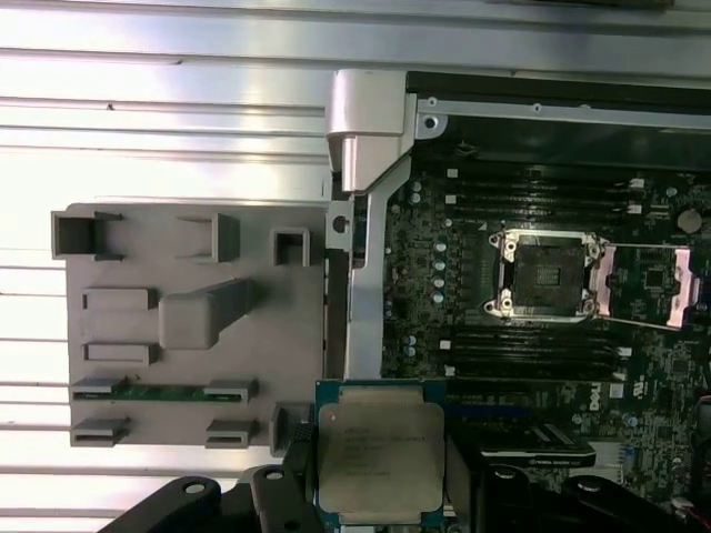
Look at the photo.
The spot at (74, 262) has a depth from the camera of 36.7 centimeters.
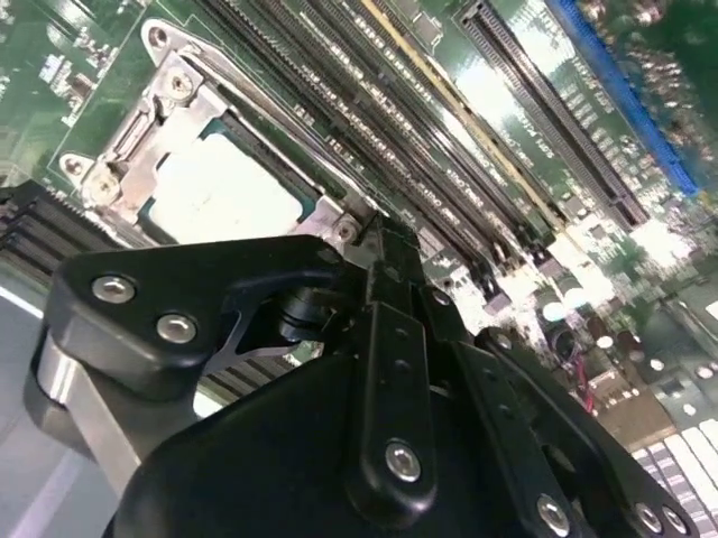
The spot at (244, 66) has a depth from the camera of 13.2 centimeters.
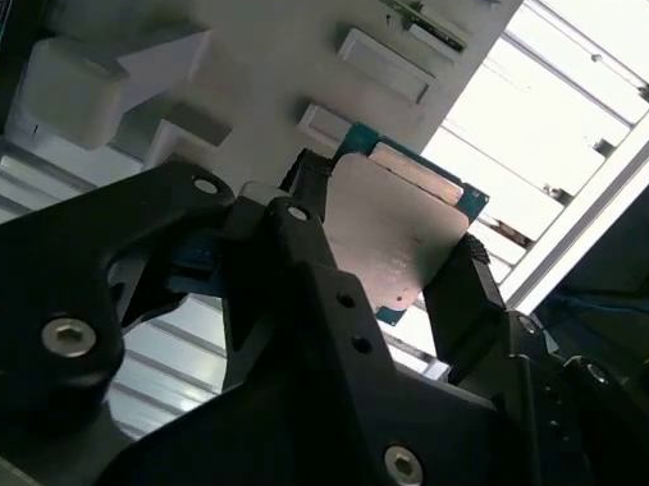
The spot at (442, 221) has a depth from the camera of 14.5 centimeters.
